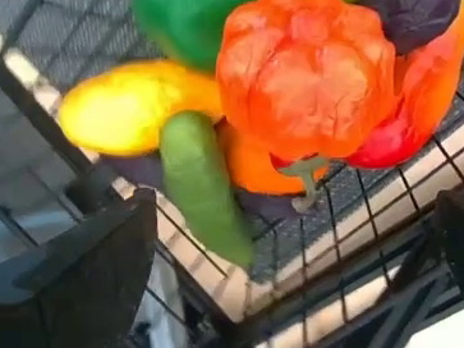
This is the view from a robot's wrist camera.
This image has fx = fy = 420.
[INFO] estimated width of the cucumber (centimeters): 3.3
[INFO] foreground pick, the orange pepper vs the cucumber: orange pepper
